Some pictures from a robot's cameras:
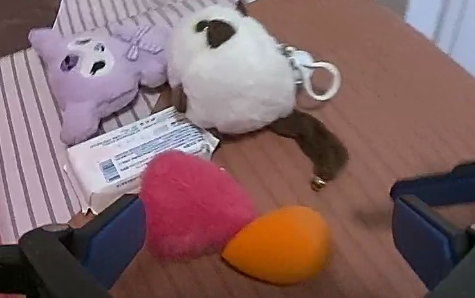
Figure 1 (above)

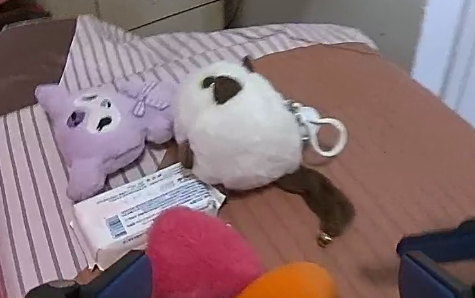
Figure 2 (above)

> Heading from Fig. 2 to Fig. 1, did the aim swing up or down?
down
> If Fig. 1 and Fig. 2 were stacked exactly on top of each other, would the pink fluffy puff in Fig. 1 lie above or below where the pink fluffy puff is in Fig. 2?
above
